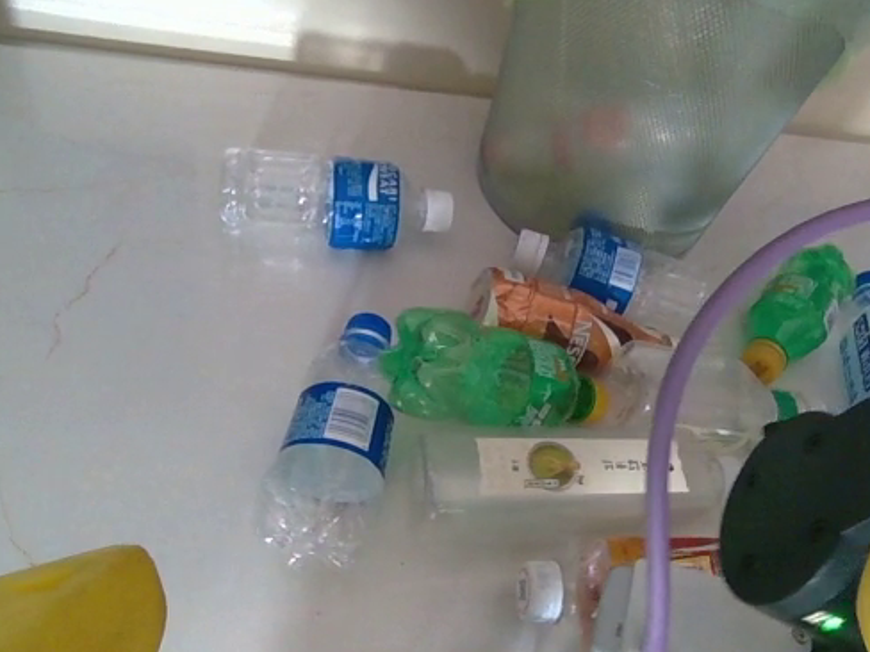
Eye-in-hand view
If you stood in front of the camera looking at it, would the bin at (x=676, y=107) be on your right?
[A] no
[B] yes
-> A
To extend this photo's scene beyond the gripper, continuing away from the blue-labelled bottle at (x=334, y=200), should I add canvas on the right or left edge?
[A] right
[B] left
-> A
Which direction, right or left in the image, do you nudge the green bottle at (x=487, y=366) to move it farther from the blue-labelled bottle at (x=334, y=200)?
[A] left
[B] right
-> B
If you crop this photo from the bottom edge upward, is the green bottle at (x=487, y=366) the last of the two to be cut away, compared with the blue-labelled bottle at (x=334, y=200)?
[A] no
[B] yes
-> A
